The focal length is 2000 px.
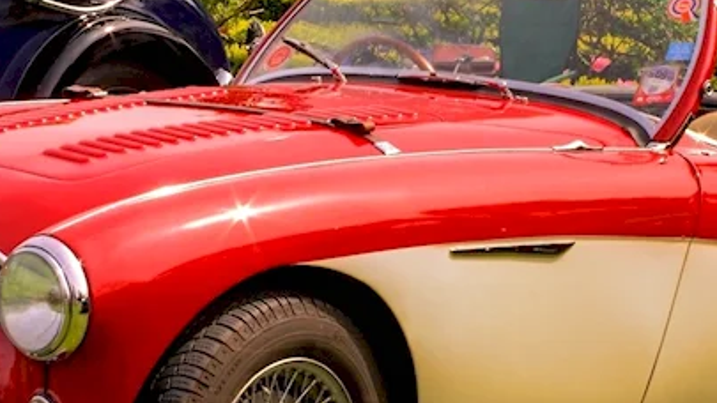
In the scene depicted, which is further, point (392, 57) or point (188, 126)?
point (392, 57)

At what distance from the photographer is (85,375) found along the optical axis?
4107 mm

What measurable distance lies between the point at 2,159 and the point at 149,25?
439cm

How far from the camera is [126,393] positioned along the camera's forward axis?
414cm

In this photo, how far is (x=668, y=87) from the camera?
5.61 m

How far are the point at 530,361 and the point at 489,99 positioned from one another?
98 cm

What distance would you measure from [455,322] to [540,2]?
1.45m

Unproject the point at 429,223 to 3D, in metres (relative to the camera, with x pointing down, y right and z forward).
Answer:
(0.05, 0.16, 4.65)

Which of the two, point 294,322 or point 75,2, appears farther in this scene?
point 75,2

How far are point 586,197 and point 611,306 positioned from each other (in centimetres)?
29

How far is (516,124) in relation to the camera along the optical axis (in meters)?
5.31

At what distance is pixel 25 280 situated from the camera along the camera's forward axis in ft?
13.4

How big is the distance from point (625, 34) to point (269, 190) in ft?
5.61

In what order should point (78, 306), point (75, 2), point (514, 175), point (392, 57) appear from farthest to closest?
point (75, 2), point (392, 57), point (514, 175), point (78, 306)

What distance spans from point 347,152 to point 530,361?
68 centimetres

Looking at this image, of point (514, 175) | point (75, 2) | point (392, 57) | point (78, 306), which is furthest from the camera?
point (75, 2)

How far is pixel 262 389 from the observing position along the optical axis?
14.4 ft

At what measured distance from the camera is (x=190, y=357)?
13.8ft

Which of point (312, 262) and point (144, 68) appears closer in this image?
point (312, 262)

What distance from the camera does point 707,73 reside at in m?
5.69

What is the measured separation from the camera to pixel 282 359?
4.36m

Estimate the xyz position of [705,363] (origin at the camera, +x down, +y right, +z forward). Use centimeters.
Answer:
(43, 93, 538)

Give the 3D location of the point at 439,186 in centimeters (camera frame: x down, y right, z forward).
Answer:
(-4, 19, 474)
